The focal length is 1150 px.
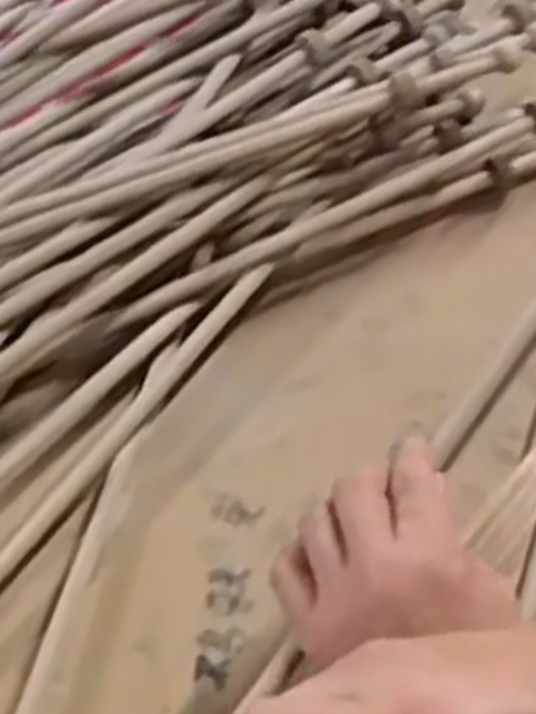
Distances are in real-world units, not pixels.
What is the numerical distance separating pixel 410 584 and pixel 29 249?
0.966ft

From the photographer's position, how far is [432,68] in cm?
65.0

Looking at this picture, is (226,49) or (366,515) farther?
(226,49)

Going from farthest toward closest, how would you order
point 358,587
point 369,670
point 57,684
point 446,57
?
point 446,57, point 57,684, point 358,587, point 369,670

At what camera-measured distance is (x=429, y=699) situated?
369 millimetres

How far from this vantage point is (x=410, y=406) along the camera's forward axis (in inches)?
25.15

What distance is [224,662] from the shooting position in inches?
22.44

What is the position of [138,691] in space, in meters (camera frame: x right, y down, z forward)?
(-0.061, 0.160, 0.568)

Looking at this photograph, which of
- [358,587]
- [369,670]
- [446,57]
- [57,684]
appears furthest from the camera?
[446,57]

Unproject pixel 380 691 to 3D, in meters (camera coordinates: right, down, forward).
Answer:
(0.036, 0.105, 0.368)

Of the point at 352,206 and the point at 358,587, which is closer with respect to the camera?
the point at 358,587

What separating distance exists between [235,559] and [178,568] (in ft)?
0.098

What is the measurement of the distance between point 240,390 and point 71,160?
0.569 ft

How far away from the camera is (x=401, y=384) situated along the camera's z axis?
648mm

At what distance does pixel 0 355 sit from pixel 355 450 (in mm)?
197

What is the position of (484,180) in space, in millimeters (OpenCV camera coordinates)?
(136, -111, 710)

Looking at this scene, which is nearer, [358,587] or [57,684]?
[358,587]

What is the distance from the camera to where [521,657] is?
15.69 inches

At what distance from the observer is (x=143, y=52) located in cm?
72.3

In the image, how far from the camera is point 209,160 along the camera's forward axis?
0.620 meters

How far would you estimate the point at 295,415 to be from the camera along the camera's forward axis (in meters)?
0.646

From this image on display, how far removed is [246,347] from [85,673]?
0.656ft

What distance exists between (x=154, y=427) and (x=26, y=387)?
0.073 meters
